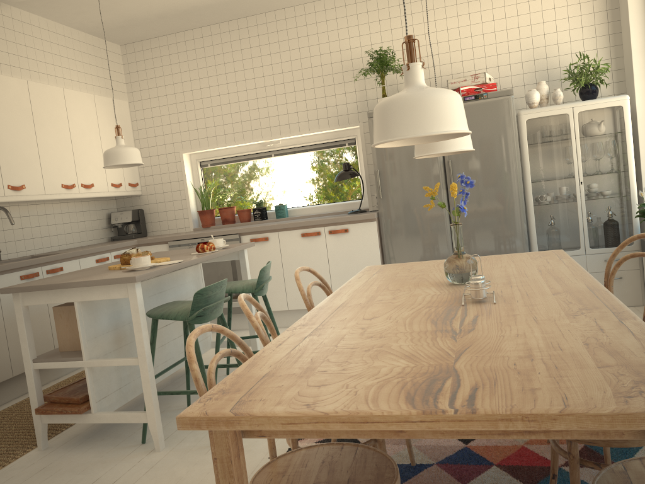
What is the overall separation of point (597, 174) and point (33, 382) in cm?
400

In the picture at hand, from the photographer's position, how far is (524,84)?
4714mm

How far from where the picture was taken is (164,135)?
18.6 feet

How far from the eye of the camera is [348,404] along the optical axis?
0.97 meters

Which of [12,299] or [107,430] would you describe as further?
[12,299]

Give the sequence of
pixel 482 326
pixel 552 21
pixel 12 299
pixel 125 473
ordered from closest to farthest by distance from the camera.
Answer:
pixel 482 326, pixel 125 473, pixel 12 299, pixel 552 21

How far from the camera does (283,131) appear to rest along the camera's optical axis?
5329mm

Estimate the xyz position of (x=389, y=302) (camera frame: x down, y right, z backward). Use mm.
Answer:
(208, 215, -1793)

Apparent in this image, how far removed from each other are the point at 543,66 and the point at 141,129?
12.7 ft

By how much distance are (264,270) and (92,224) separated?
9.56ft

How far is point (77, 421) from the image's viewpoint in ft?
9.23

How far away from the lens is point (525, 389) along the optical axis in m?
0.95

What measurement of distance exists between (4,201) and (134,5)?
6.33 ft

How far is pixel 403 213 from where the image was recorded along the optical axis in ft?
15.0

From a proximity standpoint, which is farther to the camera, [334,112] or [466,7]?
[334,112]

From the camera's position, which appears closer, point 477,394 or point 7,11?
point 477,394

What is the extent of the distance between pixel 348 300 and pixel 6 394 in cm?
302

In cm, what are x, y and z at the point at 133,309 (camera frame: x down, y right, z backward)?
(34, -89, -264)

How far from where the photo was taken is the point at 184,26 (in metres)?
5.36

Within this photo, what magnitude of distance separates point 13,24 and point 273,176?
8.25ft

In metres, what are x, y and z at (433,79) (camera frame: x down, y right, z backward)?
(-1.39, 0.97, -4.91)

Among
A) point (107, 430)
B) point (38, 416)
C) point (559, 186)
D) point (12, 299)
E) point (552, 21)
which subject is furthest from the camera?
point (552, 21)

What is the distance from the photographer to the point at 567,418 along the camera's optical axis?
83cm
